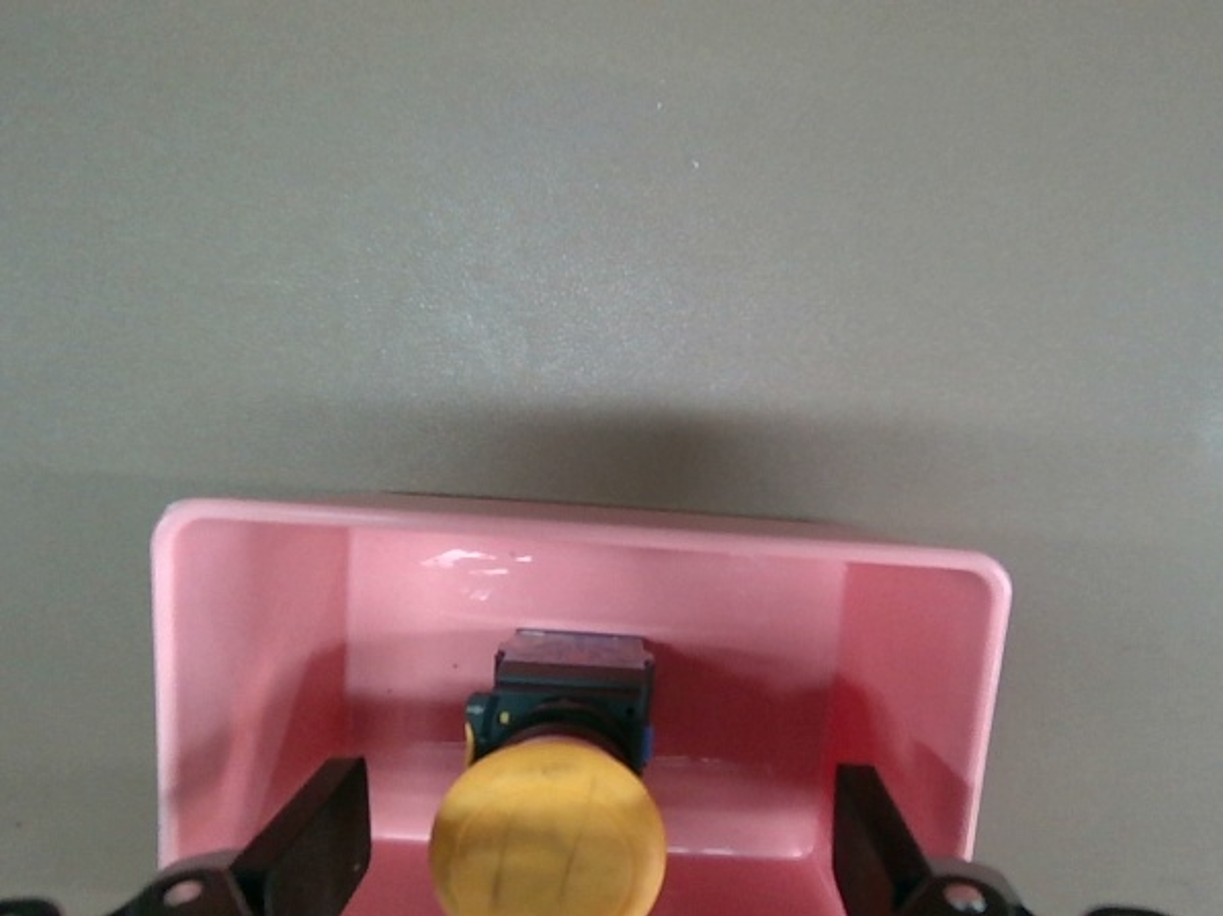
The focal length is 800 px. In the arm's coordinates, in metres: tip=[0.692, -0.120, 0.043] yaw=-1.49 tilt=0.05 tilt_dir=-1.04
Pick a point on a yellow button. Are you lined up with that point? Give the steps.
Yellow button: at (550, 851)
Spot straight below the gripper: (608, 783)
Offset right in the image ≈ -0.008 m
Offset up in the image ≈ 0.007 m, after correcting for the viewing angle (in raw pixels, the point is below the landing spot)
Image right, in the arm's axes = (cos(yaw), sin(yaw)) = (cos(-1.49), sin(-1.49)) = (0.081, -0.997)
Image up, in the arm's axes = (-sin(yaw), cos(yaw)) = (0.997, 0.081)
Move = offset right × image right + offset up × image up = -0.008 × (0.081, -0.997) + 0.007 × (0.997, 0.081) = (0.006, 0.009) m
Goal = tip + move = (0.692, -0.120) + (0.006, 0.009) = (0.698, -0.111) m
Length of the move = √(0.006² + 0.009²) = 0.011 m
Lined up (within 0.02 m)? 0.011 < 0.02, so yes
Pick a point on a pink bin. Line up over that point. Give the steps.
Pink bin: at (576, 525)
Spot straight below the gripper: (608, 783)
Offset right in the image ≈ -0.004 m
Offset up in the image ≈ 0.057 m
Image right, in the arm's axes = (cos(yaw), sin(yaw)) = (cos(-1.49), sin(-1.49)) = (0.081, -0.997)
Image up, in the arm's axes = (-sin(yaw), cos(yaw)) = (0.997, 0.081)
Move = offset right × image right + offset up × image up = -0.004 × (0.081, -0.997) + 0.057 × (0.997, 0.081) = (0.057, 0.009) m
Goal = tip + move = (0.692, -0.120) + (0.057, 0.009) = (0.749, -0.111) m
Length of the move = √(0.057² + 0.009²) = 0.058 m
Already lined up (within 0.02 m)? 0.058 ≥ 0.02, so no
